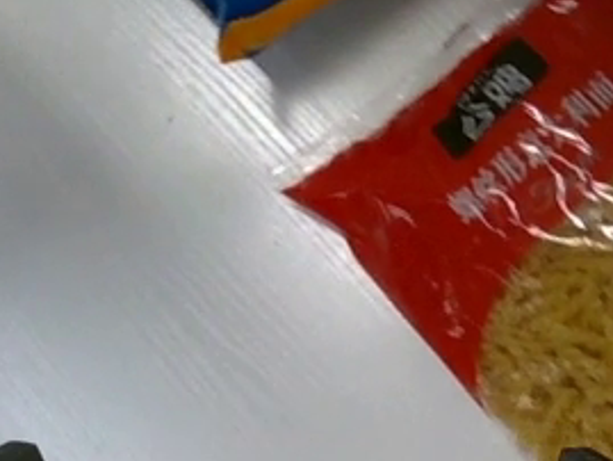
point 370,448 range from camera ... 381 millimetres
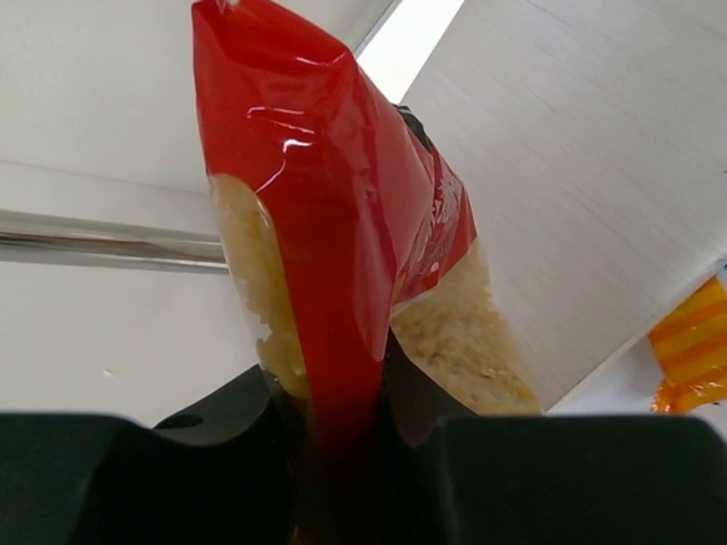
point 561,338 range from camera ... 240 millimetres
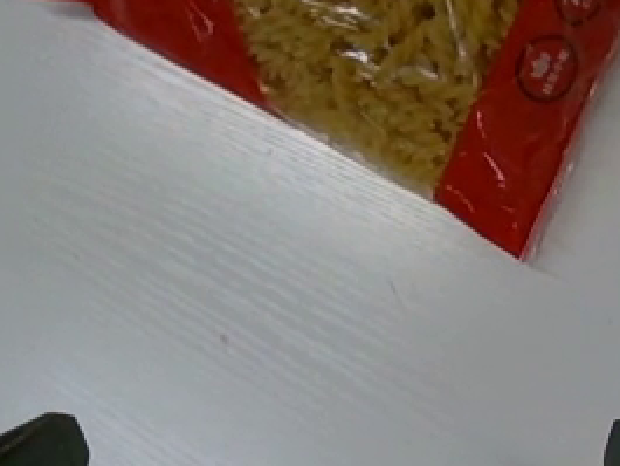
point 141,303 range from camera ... 379 millimetres
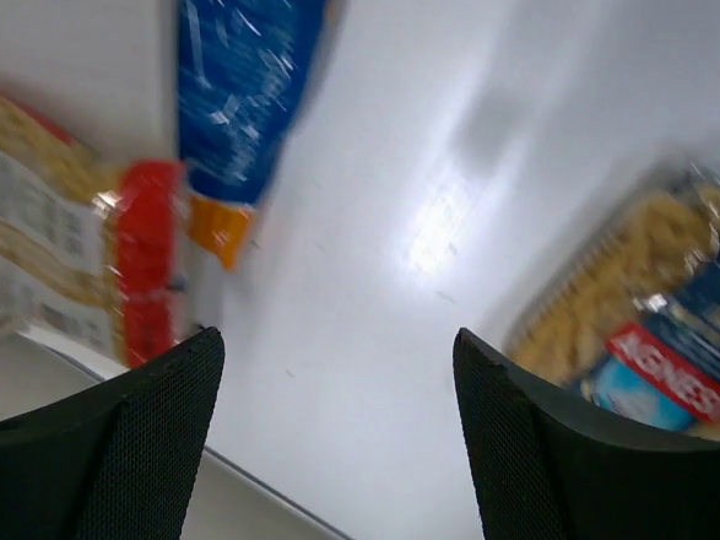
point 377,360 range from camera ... 405 millimetres
